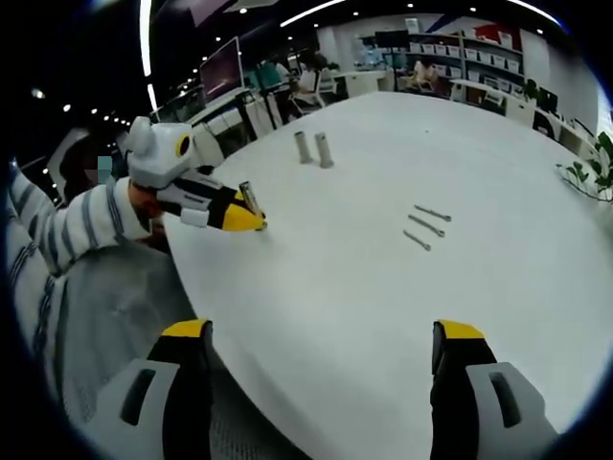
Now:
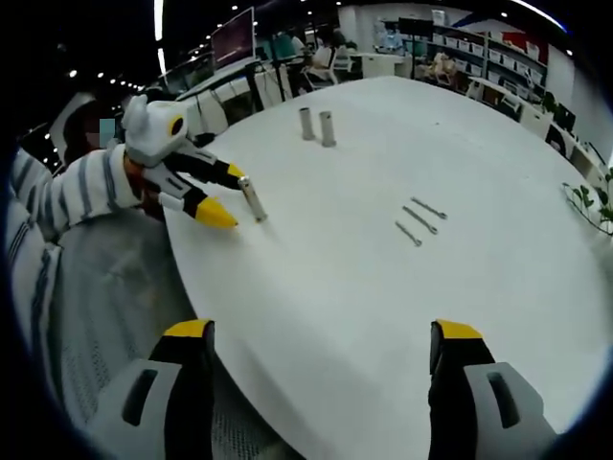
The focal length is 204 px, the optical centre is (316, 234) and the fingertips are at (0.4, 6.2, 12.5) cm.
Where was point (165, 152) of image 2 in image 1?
[174, 174]
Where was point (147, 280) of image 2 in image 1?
[156, 311]
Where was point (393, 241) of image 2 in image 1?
[400, 248]
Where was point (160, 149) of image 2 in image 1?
[169, 169]
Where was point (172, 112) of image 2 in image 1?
[178, 131]
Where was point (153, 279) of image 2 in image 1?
[162, 309]
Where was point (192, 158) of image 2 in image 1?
[199, 184]
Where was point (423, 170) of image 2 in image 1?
[421, 177]
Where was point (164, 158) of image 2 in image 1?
[173, 180]
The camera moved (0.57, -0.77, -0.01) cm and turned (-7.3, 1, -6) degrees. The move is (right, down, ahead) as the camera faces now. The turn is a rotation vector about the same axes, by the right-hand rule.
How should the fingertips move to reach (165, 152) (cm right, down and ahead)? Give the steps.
Match in image 1: (174, 174)
Lens distortion: too large to triangulate
Estimated depth ≈ 17.2 cm
Right of the camera ≈ -17.4 cm
Down from the camera ≈ -9.4 cm
From the fingertips = (right, down, depth) − fingertips = (-17.4, -9.4, 17.2) − (0.4, 6.2, 12.5) = (-17.8, -15.6, 4.7) cm
Would the fingertips close on that exact spot? no
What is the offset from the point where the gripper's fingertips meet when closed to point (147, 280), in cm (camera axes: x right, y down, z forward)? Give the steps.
Match in image 1: (156, 311)
Lens distortion: too large to triangulate
Estimated depth ≈ 18.9 cm
Right of the camera ≈ -21.6 cm
Down from the camera ≈ 5.9 cm
From the fingertips = (right, down, depth) − fingertips = (-21.6, 5.9, 18.9) − (0.4, 6.2, 12.5) = (-22.0, -0.3, 6.4) cm
Would the fingertips close on that exact spot? no
